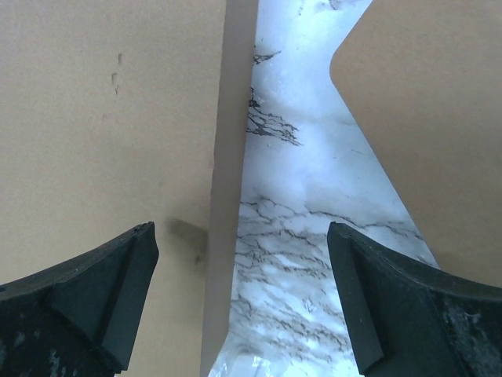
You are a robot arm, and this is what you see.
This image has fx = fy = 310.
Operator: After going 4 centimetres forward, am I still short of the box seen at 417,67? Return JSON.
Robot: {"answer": false}
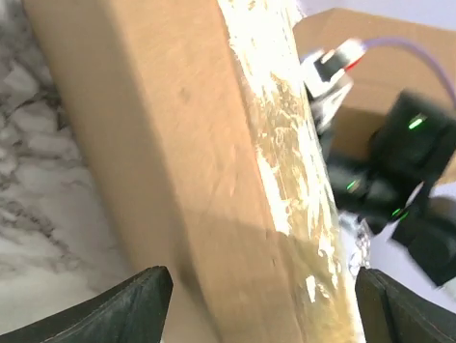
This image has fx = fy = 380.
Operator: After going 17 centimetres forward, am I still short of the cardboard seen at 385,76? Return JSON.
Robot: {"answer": true}
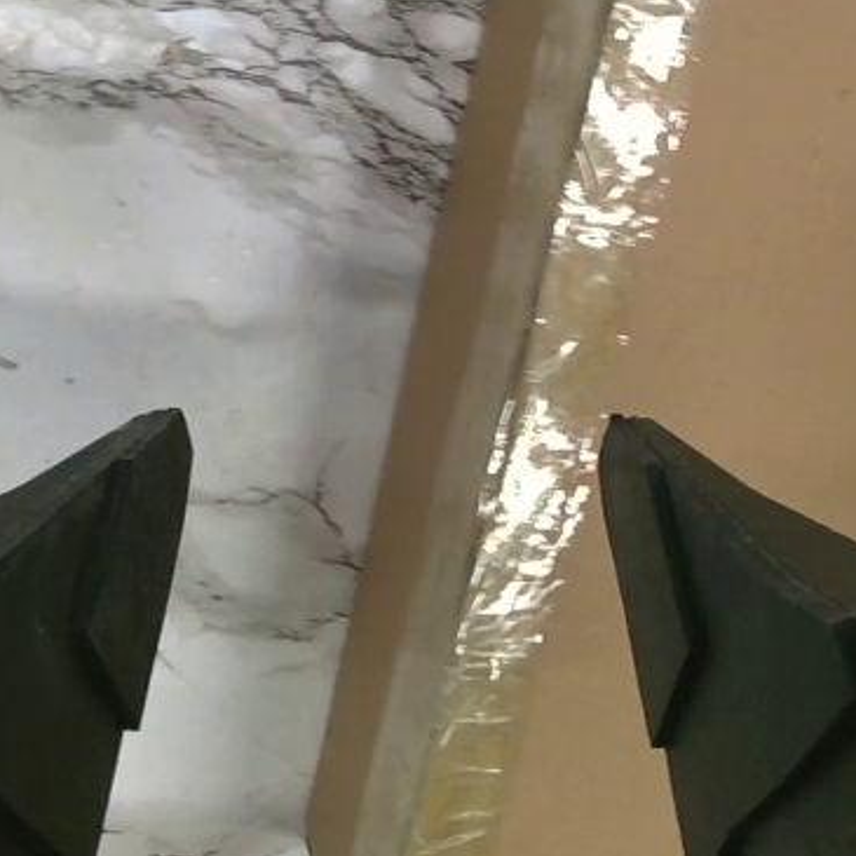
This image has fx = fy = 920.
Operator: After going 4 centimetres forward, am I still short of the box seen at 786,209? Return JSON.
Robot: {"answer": true}
